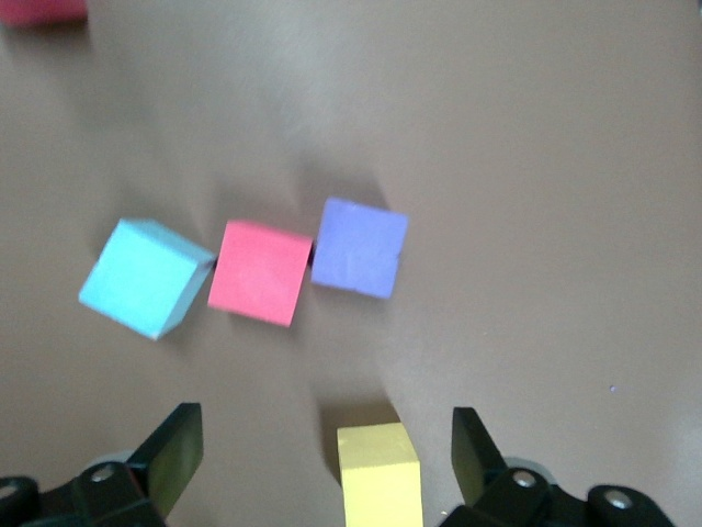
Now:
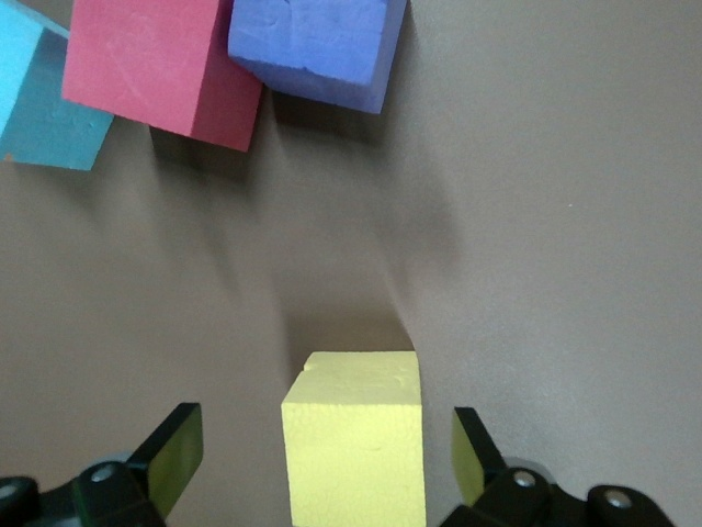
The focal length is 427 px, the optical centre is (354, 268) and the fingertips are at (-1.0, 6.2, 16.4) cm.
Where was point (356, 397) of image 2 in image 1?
[381, 460]
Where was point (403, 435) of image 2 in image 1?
[410, 480]
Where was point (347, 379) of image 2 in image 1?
[370, 448]
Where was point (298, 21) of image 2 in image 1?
[351, 265]
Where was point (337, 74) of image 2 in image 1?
[371, 291]
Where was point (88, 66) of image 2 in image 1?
[225, 285]
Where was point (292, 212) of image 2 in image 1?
[322, 344]
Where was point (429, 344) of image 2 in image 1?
[409, 417]
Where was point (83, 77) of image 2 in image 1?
[222, 291]
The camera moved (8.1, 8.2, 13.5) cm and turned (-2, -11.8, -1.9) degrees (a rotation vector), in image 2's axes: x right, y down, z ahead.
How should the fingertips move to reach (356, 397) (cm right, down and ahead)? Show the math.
In image 1: (381, 460)
Lens distortion: small
Corrected for the turn = (381, 460) rotated by (2, 11.8, 1.9) degrees = (464, 451)
Disparity in x = 464 - 356 = 108 px
Pixels from centre = 464 - 354 = 110 px
Depth = (focal length × move right - pixels from centre × move ahead) / disparity = (427 × 8.1 - 110 × 13.5) / 108 = (3458.7 - 1485) / 108 = 1973.7 / 108 = 18.3 cm
Right of the camera = (x - centre x) × depth / focal length = (356 - 354) × 18.3 / 427 = 0.1 cm
Down from the camera = (y - centre y) × depth / focal length = (397 - 268) × 18.3 / 427 = 5.5 cm
From the fingertips = (right, down, depth) - fingertips = (0.1, 5.5, 18.3) - (-1.0, 6.2, 16.4) = (1.1, -0.7, 1.9) cm
Between the fingers? no
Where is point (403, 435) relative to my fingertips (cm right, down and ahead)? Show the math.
In image 1: (410, 480)
Lens distortion: small
Corrected for the turn = (410, 480) rotated by (2, 11.8, 1.9) degrees = (494, 475)
Disparity in x = 494 - 403 = 91 px
Pixels from centre = 494 - 354 = 140 px
Depth = (focal length × move right - pixels from centre × move ahead) / disparity = (427 × 8.1 - 140 × 13.5) / 91 = (3458.7 - 1890) / 91 = 1568.7 / 91 = 17.2 cm
Right of the camera = (x - centre x) × depth / focal length = (403 - 354) × 17.2 / 427 = 2.0 cm
Down from the camera = (y - centre y) × depth / focal length = (435 - 268) × 17.2 / 427 = 6.7 cm
From the fingertips = (right, down, depth) - fingertips = (2.0, 6.7, 17.2) - (-1.0, 6.2, 16.4) = (3.0, 0.5, 0.8) cm
Between the fingers? maybe
